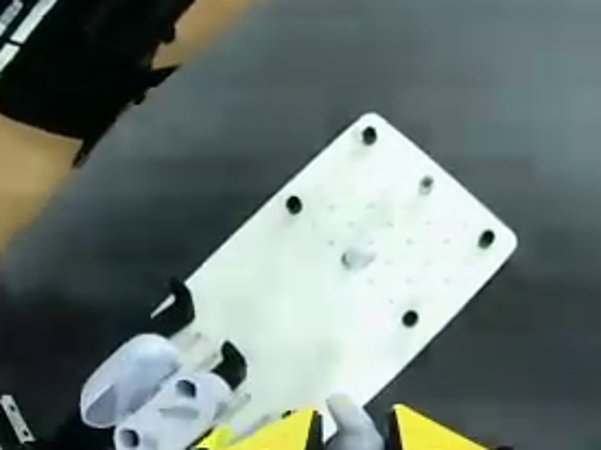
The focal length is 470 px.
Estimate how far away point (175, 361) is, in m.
0.16
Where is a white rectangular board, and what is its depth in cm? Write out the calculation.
Location: (320, 326)
Edge pixels: (254, 216), (404, 365)
Apparent size = sqrt((404 - 254)**2 + (365 - 216)**2) = 211 px
Real size ~ 15.9 cm
Depth = focal length * real size / apparent size = 470 * 15.9 / 211 = 35.4 cm
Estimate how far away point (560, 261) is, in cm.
33.2
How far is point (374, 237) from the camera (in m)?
0.34
